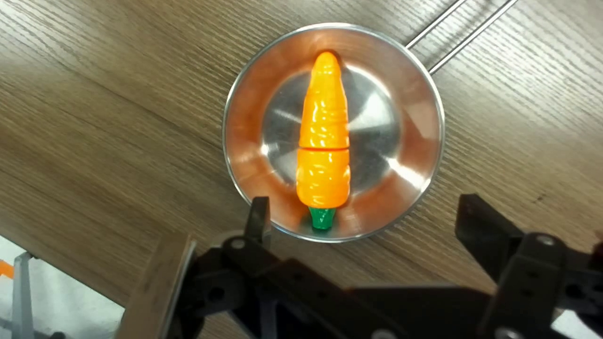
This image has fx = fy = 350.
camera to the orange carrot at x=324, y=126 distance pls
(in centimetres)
19.9
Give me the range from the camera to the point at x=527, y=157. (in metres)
0.230
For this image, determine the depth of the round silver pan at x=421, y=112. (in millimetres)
213
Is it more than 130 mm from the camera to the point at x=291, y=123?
yes
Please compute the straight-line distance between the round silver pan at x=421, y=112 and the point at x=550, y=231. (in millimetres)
129
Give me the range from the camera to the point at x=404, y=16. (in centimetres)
21.7
